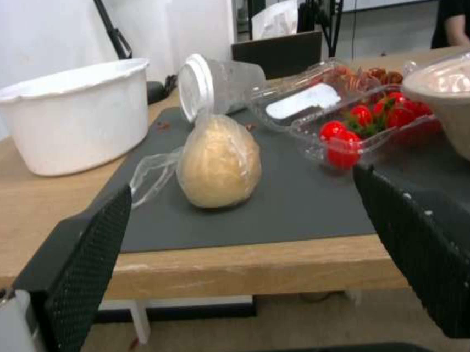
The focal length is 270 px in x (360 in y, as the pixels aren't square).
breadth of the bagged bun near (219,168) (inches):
2.9
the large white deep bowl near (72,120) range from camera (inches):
13.4
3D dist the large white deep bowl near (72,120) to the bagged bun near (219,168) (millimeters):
219
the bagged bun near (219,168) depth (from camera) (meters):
0.236
